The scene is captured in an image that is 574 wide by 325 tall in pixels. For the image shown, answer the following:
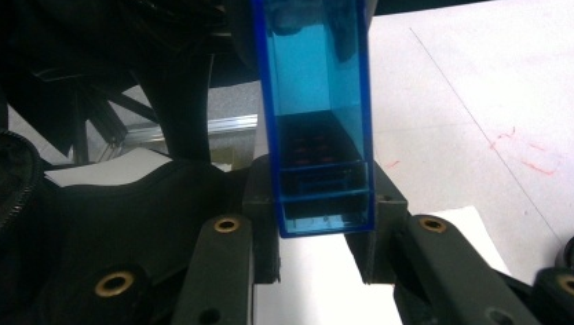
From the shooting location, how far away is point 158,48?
0.940 feet

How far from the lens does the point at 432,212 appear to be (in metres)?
0.207

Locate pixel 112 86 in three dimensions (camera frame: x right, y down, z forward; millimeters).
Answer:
(-715, -313, 1210)

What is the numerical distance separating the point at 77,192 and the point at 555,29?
0.526 metres

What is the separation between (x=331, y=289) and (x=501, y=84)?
265 millimetres

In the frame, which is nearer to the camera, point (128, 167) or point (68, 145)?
point (128, 167)

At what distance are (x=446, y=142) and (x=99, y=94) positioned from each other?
1316 mm

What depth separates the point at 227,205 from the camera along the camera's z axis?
0.887 ft

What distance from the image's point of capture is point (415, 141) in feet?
0.844

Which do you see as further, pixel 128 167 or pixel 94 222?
pixel 128 167

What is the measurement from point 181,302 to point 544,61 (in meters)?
0.405

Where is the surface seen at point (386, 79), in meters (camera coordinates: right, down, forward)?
(0.107, -0.090, 0.323)

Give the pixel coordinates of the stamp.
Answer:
[317,99]

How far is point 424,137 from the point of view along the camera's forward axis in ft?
0.850

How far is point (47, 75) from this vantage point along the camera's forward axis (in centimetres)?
32.7

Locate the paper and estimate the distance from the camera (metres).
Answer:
[317,271], 0.192 metres

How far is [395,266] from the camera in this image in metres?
0.077

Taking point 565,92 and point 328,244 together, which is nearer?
point 328,244

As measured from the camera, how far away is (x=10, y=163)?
0.176 meters
